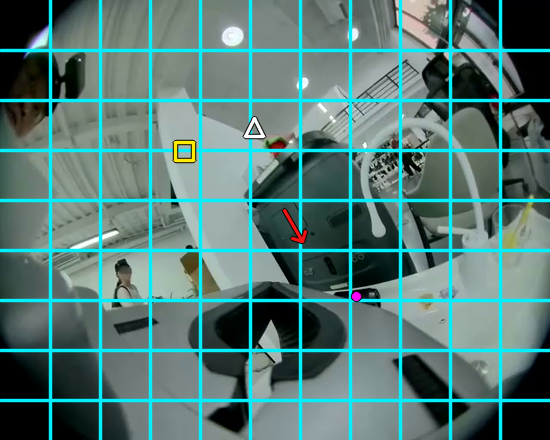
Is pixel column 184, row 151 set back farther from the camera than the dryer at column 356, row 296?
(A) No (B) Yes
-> (B) Yes
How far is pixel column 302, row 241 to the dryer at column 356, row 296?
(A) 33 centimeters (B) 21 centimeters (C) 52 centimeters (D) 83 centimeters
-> (A) 33 centimeters
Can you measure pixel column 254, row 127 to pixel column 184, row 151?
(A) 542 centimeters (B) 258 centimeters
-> (A) 542 centimeters
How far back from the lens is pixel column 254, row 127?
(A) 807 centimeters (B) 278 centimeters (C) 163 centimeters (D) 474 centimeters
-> (D) 474 centimeters
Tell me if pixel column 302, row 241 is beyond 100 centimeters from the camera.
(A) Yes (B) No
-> (B) No
